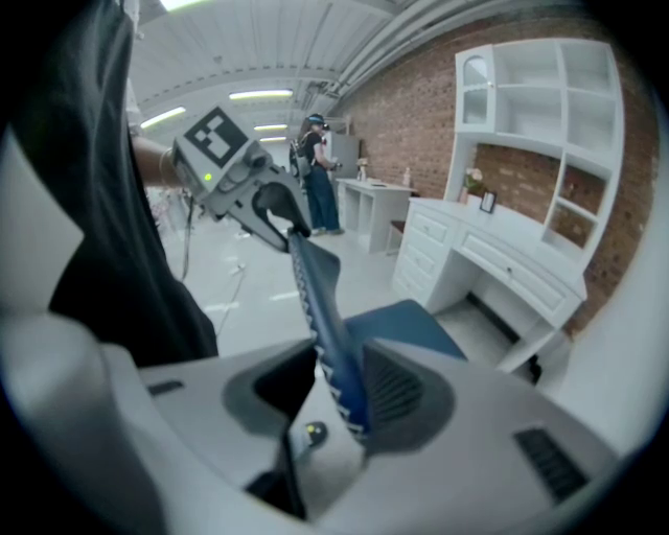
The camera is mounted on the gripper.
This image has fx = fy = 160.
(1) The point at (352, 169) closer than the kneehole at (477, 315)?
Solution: No.
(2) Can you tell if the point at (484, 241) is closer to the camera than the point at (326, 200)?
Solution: Yes.
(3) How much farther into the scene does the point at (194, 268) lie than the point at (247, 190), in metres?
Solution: 1.30 m.
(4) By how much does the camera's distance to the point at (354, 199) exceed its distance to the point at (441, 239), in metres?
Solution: 1.40 m.
